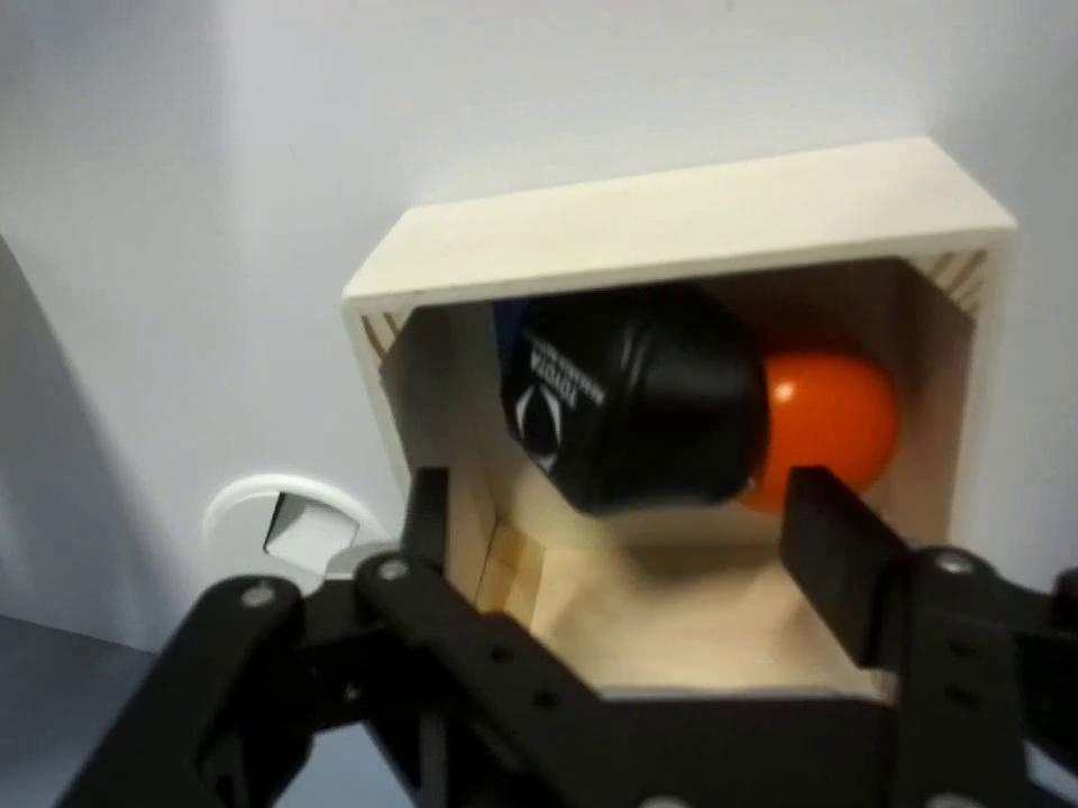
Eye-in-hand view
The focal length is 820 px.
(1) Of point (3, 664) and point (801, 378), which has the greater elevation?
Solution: point (801, 378)
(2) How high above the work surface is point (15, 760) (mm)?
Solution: 61
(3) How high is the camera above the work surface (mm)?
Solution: 218
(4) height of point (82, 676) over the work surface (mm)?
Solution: 20
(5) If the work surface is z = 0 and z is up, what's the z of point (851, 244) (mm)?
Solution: 62
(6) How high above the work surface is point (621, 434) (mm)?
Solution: 65
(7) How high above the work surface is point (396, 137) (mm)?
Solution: 0
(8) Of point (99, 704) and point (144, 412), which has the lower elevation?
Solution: point (144, 412)
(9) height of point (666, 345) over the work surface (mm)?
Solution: 55
